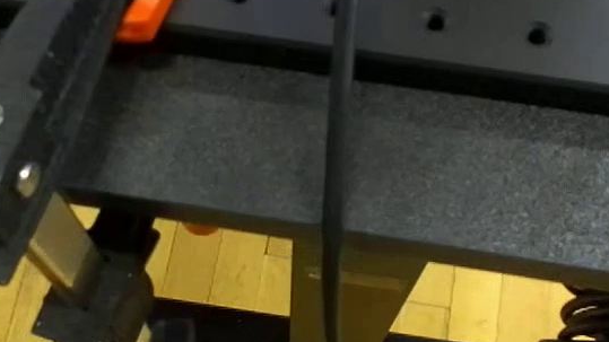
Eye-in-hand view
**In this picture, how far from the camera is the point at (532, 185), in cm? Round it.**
The depth is 21 centimetres.

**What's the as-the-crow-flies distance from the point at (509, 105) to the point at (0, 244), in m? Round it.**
Close to 0.13 metres.

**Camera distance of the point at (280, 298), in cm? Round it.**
Close to 100 centimetres.

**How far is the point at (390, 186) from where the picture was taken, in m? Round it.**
0.21 metres or so.

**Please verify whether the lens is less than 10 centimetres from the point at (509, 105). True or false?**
false

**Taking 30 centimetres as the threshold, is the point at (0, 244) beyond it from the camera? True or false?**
false

